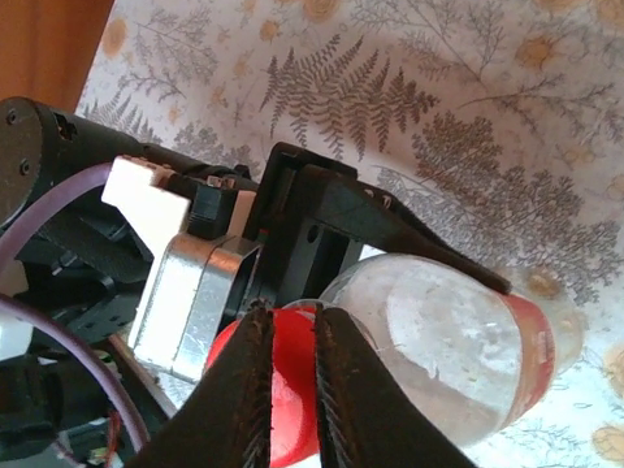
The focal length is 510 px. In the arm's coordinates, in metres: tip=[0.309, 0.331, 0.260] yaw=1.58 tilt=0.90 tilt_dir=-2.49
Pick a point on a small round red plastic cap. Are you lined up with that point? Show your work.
Small round red plastic cap: pixel (293, 386)
Where the gripper would land if it went straight down: (455, 304)
Gap right in the picture ≈ -0.003 m
Gap up in the picture ≈ -0.011 m
Picture right, in the arm's axes = (cos(yaw), sin(yaw)) = (cos(1.58), sin(1.58)) = (-0.009, 1.000)
Picture up, in the arm's axes = (-sin(yaw), cos(yaw)) = (-1.000, -0.009)
Move = gap right * picture right + gap up * picture up = -0.003 * (-0.009, 1.000) + (-0.011) * (-1.000, -0.009) = (0.011, -0.003) m
Target = tip + move = (0.309, 0.331) + (0.011, -0.003) = (0.320, 0.328) m
Distance to move = sqrt(0.011^2 + (-0.003)^2) = 0.011 m
Lined up (within 0.02 m)? 0.011 < 0.02, so yes
